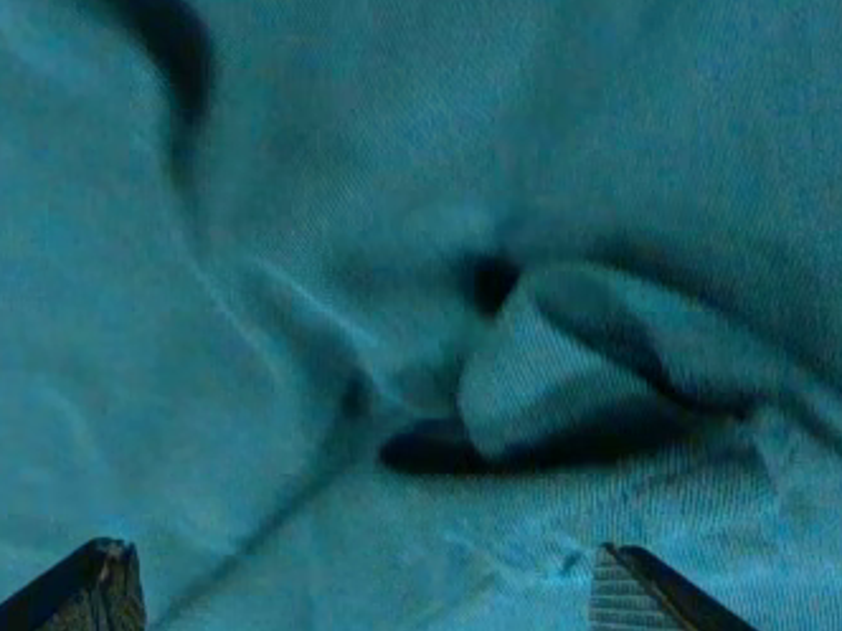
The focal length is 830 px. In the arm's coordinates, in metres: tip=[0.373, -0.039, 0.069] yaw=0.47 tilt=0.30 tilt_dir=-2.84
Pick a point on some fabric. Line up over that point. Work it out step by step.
Fabric: pixel (285, 201)
Going straight down, the gripper lands at: (480, 319)
Offset right in the image ≈ -0.041 m
Offset up in the image ≈ 0.020 m
Image right, in the arm's axes = (cos(yaw), sin(yaw)) = (cos(0.47), sin(0.47)) = (0.892, 0.453)
Image up, in the arm's axes = (-sin(yaw), cos(yaw)) = (-0.453, 0.892)
Move = offset right * image right + offset up * image up = -0.041 * (0.892, 0.453) + 0.020 * (-0.453, 0.892) = (-0.046, -0.001) m
New position = tip + move = (0.373, -0.039) + (-0.046, -0.001) = (0.327, -0.040) m
Length of the move = sqrt((-0.046)^2 + (-0.001)^2) = 0.046 m
Lined up before moving (within 0.02 m)? 0.046 >= 0.02, so no
